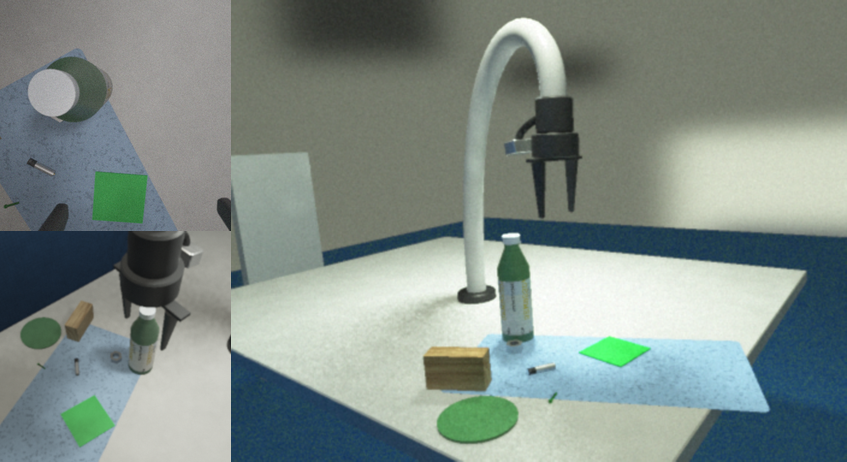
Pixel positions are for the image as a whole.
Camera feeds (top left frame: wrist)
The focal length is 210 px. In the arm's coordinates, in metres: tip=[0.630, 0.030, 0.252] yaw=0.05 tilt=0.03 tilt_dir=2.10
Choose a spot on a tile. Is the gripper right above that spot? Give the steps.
Tile: pixel (119, 197)
Going straight down, the gripper lands at: (130, 126)
Gap right in the image ≈ -0.020 m
Gap up in the image ≈ -0.116 m
Image right, in the arm's axes = (cos(yaw), sin(yaw)) = (cos(0.05), sin(0.05)) = (0.999, 0.050)
Image up, in the arm's axes = (-sin(yaw), cos(yaw)) = (-0.050, 0.999)
Move = gap right · image right + gap up · image up = -0.020 · (0.999, 0.050) + (-0.116) · (-0.050, 0.999) = (-0.014, -0.117) m
New position = tip + move = (0.630, 0.030) + (-0.014, -0.117) = (0.616, -0.087) m
Length of the move = √((-0.014)² + (-0.117)²) = 0.118 m
Lined up (within 0.02 m)? 0.118 ≥ 0.02, so no
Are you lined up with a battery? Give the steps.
Battery: pixel (41, 167)
Going straight down, the gripper lands at: (130, 126)
Gap right in the image ≈ -0.139 m
Gap up in the image ≈ -0.059 m
Image right, in the arm's axes = (cos(yaw), sin(yaw)) = (cos(0.05), sin(0.05)) = (0.999, 0.050)
Image up, in the arm's axes = (-sin(yaw), cos(yaw)) = (-0.050, 0.999)
Move = gap right · image right + gap up · image up = -0.139 · (0.999, 0.050) + (-0.059) · (-0.050, 0.999) = (-0.136, -0.066) m
New position = tip + move = (0.630, 0.030) + (-0.136, -0.066) = (0.494, -0.036) m
Length of the move = √((-0.136)² + (-0.066)²) = 0.151 m
Lined up (within 0.02 m)? 0.151 ≥ 0.02, so no
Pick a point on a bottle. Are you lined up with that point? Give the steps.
Bottle: pixel (65, 90)
Going straight down, the gripper lands at: (130, 126)
Gap right in the image ≈ -0.046 m
Gap up in the image ≈ 0.062 m
Image right, in the arm's axes = (cos(yaw), sin(yaw)) = (cos(0.05), sin(0.05)) = (0.999, 0.050)
Image up, in the arm's axes = (-sin(yaw), cos(yaw)) = (-0.050, 0.999)
Move = gap right · image right + gap up · image up = -0.046 · (0.999, 0.050) + 0.062 · (-0.050, 0.999) = (-0.049, 0.060) m
New position = tip + move = (0.630, 0.030) + (-0.049, 0.060) = (0.581, 0.090) m
Length of the move = √((-0.049)² + 0.060²) = 0.077 m
Lined up (within 0.02 m)? 0.077 ≥ 0.02, so no
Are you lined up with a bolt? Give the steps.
Bolt: pixel (10, 204)
Going straight down, the gripper lands at: (130, 126)
Gap right in the image ≈ -0.195 m
Gap up in the image ≈ -0.123 m
Image right, in the arm's axes = (cos(yaw), sin(yaw)) = (cos(0.05), sin(0.05)) = (0.999, 0.050)
Image up, in the arm's axes = (-sin(yaw), cos(yaw)) = (-0.050, 0.999)
Move = gap right · image right + gap up · image up = -0.195 · (0.999, 0.050) + (-0.123) · (-0.050, 0.999) = (-0.189, -0.133) m
New position = tip + move = (0.630, 0.030) + (-0.189, -0.133) = (0.441, -0.103) m
Length of the move = √((-0.189)² + (-0.133)²) = 0.231 m
Lined up (within 0.02 m)? 0.231 ≥ 0.02, so no
